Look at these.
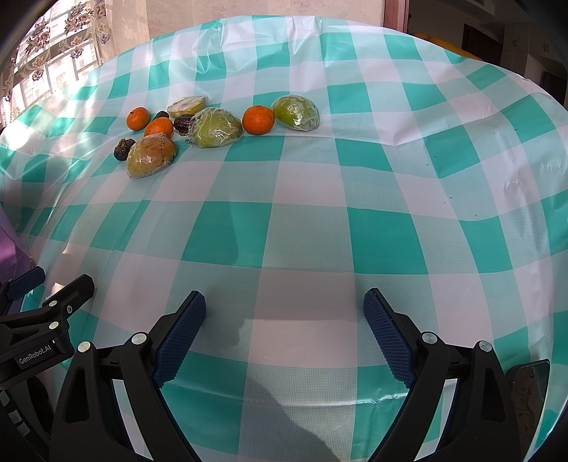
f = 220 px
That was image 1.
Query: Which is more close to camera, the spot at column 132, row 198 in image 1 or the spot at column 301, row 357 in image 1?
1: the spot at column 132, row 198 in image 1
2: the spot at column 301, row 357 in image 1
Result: 2
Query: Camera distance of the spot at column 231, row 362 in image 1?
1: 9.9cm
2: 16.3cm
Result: 1
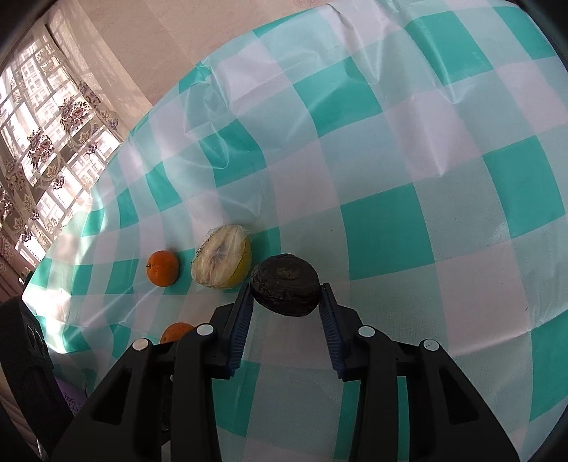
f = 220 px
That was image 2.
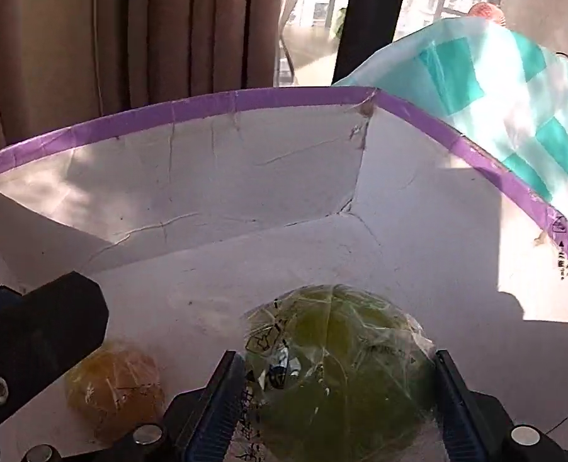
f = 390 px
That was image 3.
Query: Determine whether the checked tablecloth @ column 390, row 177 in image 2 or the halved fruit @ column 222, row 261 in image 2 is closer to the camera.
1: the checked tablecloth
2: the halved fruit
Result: 1
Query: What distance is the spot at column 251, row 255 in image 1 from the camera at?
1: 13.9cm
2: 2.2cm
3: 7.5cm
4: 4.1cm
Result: 1
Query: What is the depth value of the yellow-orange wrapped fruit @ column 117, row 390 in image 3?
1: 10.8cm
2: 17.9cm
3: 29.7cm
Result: 2
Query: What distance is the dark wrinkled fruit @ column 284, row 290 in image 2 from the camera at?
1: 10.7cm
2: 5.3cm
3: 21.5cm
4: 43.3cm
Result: 1
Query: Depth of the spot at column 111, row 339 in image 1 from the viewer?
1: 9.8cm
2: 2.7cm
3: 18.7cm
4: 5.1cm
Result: 1
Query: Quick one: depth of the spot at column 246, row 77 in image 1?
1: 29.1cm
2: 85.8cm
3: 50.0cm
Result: 1
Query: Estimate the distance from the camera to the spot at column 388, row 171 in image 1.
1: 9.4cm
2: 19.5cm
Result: 2
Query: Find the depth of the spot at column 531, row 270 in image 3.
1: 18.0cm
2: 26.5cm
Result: 1
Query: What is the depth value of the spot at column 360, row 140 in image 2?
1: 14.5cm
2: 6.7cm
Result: 1
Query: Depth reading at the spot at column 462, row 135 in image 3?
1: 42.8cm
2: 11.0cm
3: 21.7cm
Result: 3
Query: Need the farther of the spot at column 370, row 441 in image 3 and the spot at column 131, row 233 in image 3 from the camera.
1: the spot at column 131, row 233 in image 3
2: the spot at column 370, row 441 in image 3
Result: 1
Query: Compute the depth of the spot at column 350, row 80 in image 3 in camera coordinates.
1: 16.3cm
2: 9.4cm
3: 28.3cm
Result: 3
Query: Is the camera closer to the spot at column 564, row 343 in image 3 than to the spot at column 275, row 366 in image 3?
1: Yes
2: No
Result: 2
